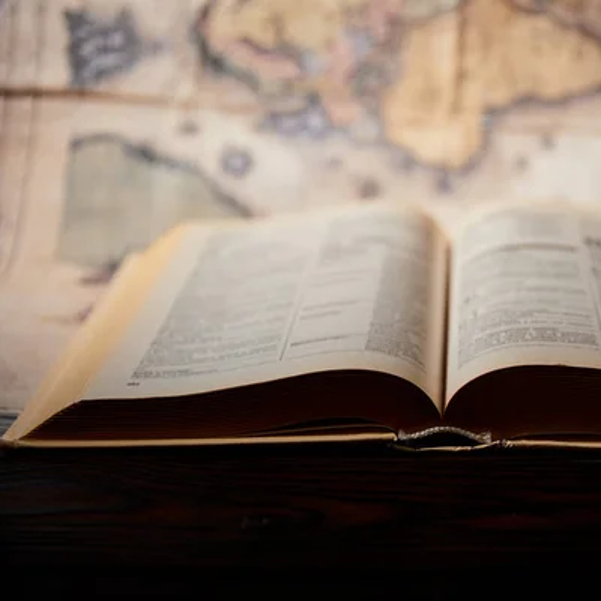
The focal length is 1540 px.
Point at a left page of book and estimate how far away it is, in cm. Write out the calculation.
Location: (287, 305)
Edges: (89, 383), (443, 272)
Span in the image = √((443 - 89)² + (383 - 272)²) = 371 px
Physical span ≈ 17.3 cm
Depth = focal length × physical span / span in the image = 1540 × 17.3 / 371 = 71.8 cm
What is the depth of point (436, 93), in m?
0.912
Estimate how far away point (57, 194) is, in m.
0.872
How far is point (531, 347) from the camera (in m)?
0.663
